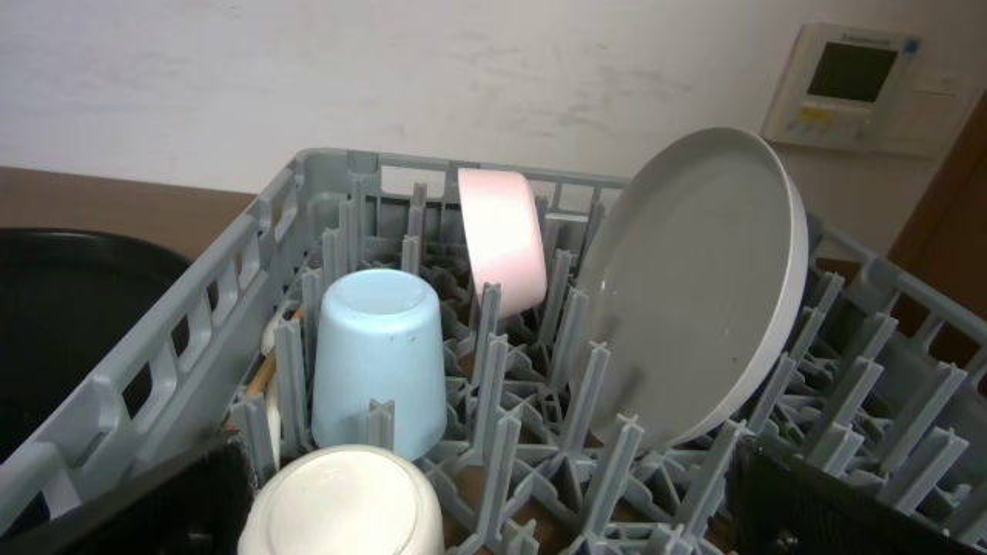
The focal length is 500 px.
Along the approach direction, how far must the gripper still advance to reach the grey rack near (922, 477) (meters)? Number only.
=> 0.116
For alignment with the grey rack, is a left correction of the hand required?
=> No.
Would the gripper still be short of the blue cup near (378, 353) after advancing 0.2 meters in the direction it points?
=> No.
What is the fingertip distance to the small white cup near (347, 503) (meters)? Number only.
=> 0.073
How far to the side of the end effector does the blue cup near (378, 353) lie (meters)?
=> 0.051 to the left
